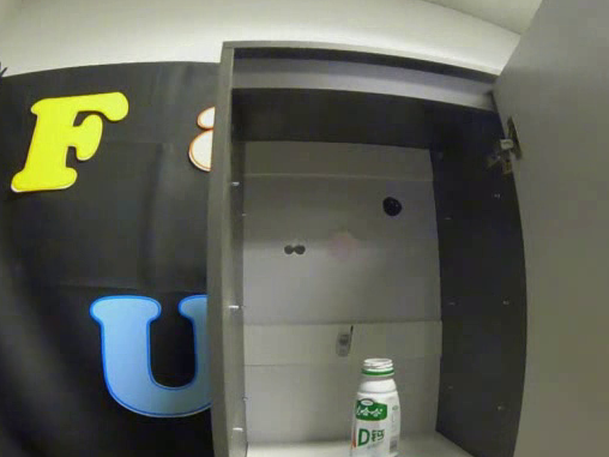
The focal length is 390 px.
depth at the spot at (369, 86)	18.2 inches.
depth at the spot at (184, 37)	39.4 inches.
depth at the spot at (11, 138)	28.5 inches.
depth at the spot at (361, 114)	21.7 inches.
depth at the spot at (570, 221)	13.4 inches.
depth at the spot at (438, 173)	28.1 inches.
